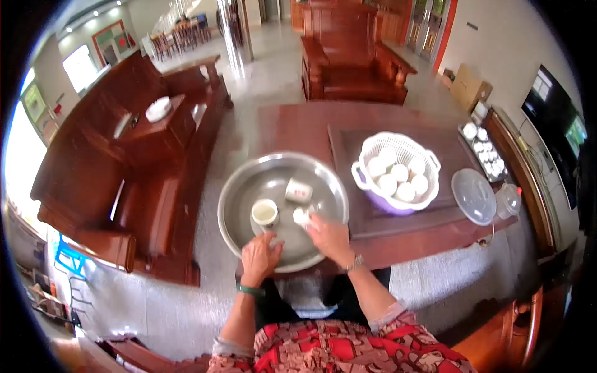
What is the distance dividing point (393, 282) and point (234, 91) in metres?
2.356

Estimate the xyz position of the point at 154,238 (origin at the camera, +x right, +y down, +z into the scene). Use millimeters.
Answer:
(-683, 249, 688)

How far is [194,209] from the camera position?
104.8cm

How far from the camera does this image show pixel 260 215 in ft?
1.657

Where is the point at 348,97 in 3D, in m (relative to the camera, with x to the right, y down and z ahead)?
(0.372, -0.670, 1.306)

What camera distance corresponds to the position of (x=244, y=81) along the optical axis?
2.128 meters

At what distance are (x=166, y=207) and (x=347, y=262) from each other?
2.893 ft

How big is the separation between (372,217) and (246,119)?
4.843ft

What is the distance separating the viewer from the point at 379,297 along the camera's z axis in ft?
1.040

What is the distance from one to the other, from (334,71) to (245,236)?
1240 millimetres

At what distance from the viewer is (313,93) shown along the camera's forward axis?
1.265 metres

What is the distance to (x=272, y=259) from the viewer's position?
0.392 metres

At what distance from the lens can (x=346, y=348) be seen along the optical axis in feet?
0.715

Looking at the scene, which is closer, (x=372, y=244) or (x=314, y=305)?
(x=372, y=244)

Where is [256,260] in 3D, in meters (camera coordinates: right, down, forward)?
(-0.091, 0.157, 0.378)

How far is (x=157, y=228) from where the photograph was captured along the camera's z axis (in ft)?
2.355

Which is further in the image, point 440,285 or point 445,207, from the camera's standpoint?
point 440,285

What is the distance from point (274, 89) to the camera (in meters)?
1.996

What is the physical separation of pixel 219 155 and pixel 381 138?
128.1 centimetres

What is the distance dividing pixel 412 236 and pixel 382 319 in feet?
1.080
